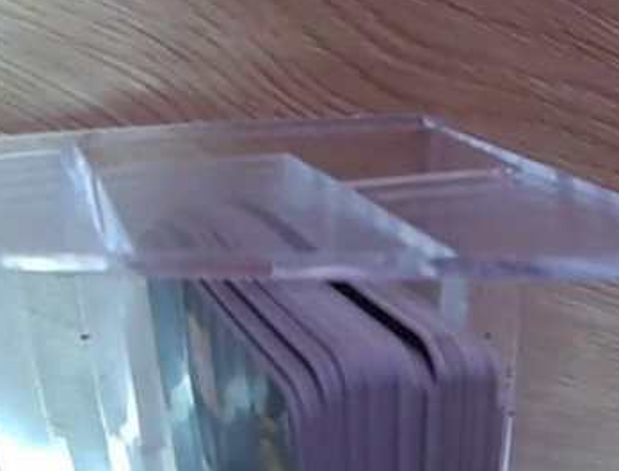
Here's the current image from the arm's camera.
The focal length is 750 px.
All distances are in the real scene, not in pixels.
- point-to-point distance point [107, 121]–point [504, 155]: 3 inches
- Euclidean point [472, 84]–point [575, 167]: 1 inch
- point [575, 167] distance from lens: 5 inches
